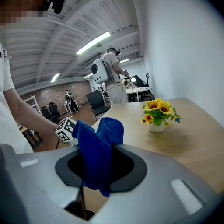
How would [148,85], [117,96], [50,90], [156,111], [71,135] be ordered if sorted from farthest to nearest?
[50,90]
[148,85]
[117,96]
[156,111]
[71,135]

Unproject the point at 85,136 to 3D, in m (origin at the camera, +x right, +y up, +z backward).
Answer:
(-0.030, -0.028, -0.070)

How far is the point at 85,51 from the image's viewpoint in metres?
2.205

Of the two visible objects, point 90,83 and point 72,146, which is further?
point 90,83

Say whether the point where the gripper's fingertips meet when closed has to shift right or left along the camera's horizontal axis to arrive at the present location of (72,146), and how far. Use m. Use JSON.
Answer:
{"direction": "left", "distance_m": 0.030}

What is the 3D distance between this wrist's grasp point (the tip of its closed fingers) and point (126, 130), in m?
0.355

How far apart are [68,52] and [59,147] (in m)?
3.595

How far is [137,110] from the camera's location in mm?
656

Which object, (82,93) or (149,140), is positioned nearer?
(149,140)

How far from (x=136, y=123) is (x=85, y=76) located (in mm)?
6249

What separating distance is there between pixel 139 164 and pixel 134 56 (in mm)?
5850

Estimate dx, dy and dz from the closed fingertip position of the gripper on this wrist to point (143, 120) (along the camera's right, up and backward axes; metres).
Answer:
(0.188, 0.002, -0.237)

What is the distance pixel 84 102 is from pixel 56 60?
3.974m

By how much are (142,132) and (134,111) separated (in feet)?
0.961

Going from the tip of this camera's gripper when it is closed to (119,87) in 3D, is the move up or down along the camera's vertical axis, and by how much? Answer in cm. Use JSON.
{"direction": "up", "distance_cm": 43.6}

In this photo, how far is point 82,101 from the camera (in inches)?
214.28

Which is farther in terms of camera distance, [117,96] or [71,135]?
[117,96]

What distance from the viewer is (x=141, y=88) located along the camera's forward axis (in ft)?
6.449

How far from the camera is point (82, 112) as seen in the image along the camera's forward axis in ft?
11.749

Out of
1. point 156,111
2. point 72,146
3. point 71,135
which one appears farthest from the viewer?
point 156,111

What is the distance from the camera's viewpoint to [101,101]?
2066mm

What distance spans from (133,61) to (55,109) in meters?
5.943

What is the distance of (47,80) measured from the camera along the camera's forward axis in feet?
9.538

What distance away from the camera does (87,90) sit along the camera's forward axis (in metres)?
5.486

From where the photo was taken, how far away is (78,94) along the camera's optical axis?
517.5 centimetres

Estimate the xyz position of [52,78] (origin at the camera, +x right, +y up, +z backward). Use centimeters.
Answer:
(-306.0, 177.0, -242.7)

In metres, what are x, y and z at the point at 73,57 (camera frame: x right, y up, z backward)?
(-1.850, 2.767, -2.407)
